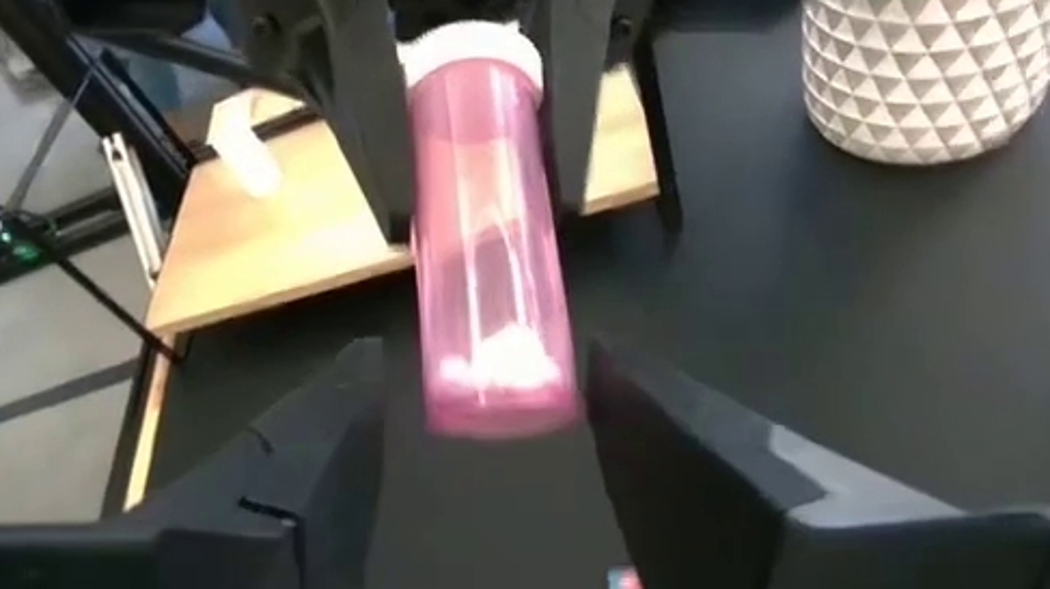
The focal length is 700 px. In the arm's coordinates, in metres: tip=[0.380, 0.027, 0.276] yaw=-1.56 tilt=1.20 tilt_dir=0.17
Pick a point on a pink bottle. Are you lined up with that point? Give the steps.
Pink bottle: at (490, 285)
Where the gripper would land, going straight down: (503, 378)
Offset right in the image ≈ 0.003 m
Offset up in the image ≈ 0.005 m
Image right, in the arm's axes = (cos(yaw), sin(yaw)) = (cos(-1.56), sin(-1.56)) = (0.011, -1.000)
Image up, in the arm's axes = (-sin(yaw), cos(yaw)) = (1.000, 0.011)
Move = offset right * image right + offset up * image up = 0.003 * (0.011, -1.000) + 0.005 * (1.000, 0.011) = (0.005, -0.003) m
New position = tip + move = (0.380, 0.027) + (0.005, -0.003) = (0.385, 0.024) m
Length of the move = sqrt(0.005^2 + (-0.003)^2) = 0.006 m
Lined up (within 0.02 m)? 0.006 < 0.02, so yes
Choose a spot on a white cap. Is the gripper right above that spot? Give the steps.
White cap: at (462, 42)
Where the gripper would land, going straight down: (503, 378)
Offset right in the image ≈ 0.007 m (measured in the arm's xy plane; from this camera angle, the point appears left of the landing spot)
Offset up in the image ≈ 0.044 m
Image right, in the arm's axes = (cos(yaw), sin(yaw)) = (cos(-1.56), sin(-1.56)) = (0.011, -1.000)
Image up, in the arm's axes = (-sin(yaw), cos(yaw)) = (1.000, 0.011)
Move = offset right * image right + offset up * image up = 0.007 * (0.011, -1.000) + 0.044 * (1.000, 0.011) = (0.044, -0.007) m
New position = tip + move = (0.380, 0.027) + (0.044, -0.007) = (0.424, 0.020) m
Length of the move = sqrt(0.044^2 + (-0.007)^2) = 0.045 m
Lined up (within 0.02 m)? 0.045 >= 0.02, so no
